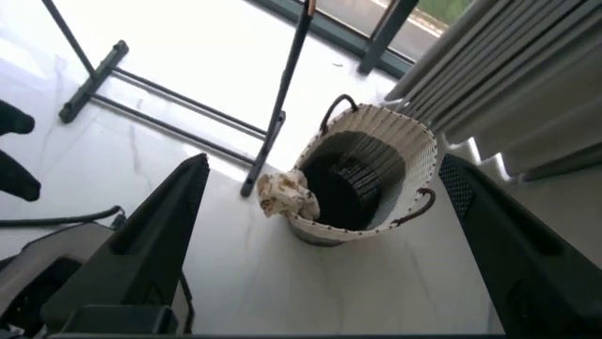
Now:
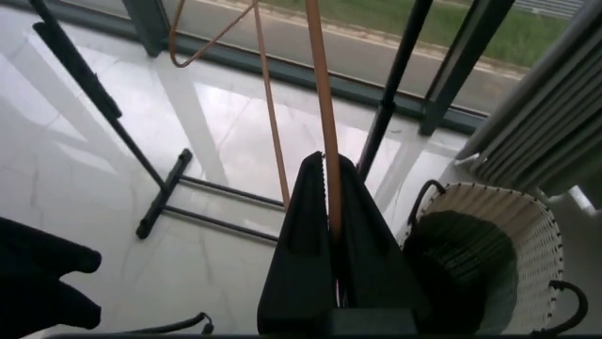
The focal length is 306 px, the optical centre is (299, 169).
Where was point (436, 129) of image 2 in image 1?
[373, 69]
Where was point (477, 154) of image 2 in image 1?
[401, 98]
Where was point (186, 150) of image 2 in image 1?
[122, 41]
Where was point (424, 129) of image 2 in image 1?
[362, 67]
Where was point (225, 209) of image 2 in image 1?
[159, 108]
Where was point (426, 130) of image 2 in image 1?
[364, 68]
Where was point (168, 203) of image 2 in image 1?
[98, 92]
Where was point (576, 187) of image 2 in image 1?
[472, 138]
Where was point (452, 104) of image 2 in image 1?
[390, 47]
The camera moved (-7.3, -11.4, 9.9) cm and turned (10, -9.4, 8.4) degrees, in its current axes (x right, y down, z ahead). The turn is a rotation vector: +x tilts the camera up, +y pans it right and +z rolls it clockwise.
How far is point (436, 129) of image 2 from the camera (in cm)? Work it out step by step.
Same point in image 1: (373, 69)
Lens distortion: small
With the camera's turn undone = (373, 69) rotated by (-10, 9.4, -8.4) degrees = (412, 109)
Disparity in x = 412 − 436 = -24 px
Pixels from centre = 412 − 299 = 113 px
Depth = (focal length × move right − pixels from centre × move ahead) ÷ disparity = (306 × (-7.3) − 113 × 9.9) ÷ (-24) = (-2233.8 − 1118.7) ÷ (-24) = -3352.5 ÷ (-24) = 139.7 cm
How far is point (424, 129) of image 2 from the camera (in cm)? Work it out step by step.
Same point in image 1: (362, 67)
Lens distortion: small
With the camera's turn undone = (362, 67) rotated by (-10, 9.4, -8.4) degrees = (400, 109)
Disparity in x = 400 − 424 = -24 px
Pixels from centre = 400 − 299 = 101 px
Depth = (focal length × move right − pixels from centre × move ahead) ÷ disparity = (306 × (-7.3) − 101 × 9.9) ÷ (-24) = (-2233.8 − 999.9) ÷ (-24) = -3233.7 ÷ (-24) = 134.7 cm
